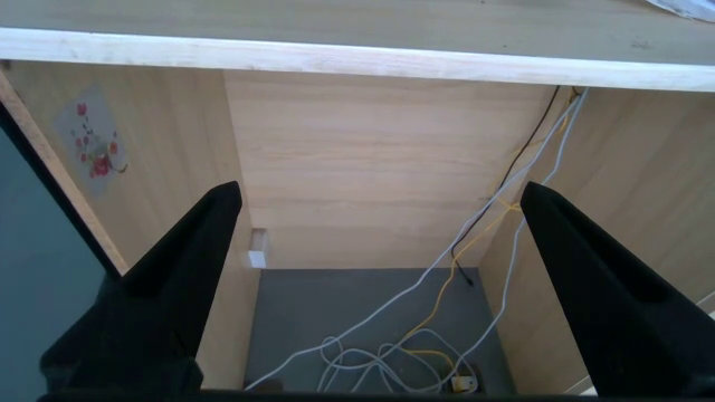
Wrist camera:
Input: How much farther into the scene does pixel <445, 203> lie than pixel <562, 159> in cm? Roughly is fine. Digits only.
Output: 19
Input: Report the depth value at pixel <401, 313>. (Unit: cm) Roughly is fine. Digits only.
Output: 115
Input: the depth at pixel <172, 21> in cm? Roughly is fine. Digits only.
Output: 22
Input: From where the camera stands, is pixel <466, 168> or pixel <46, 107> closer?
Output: pixel <46, 107>
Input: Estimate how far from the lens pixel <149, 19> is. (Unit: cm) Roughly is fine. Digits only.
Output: 22
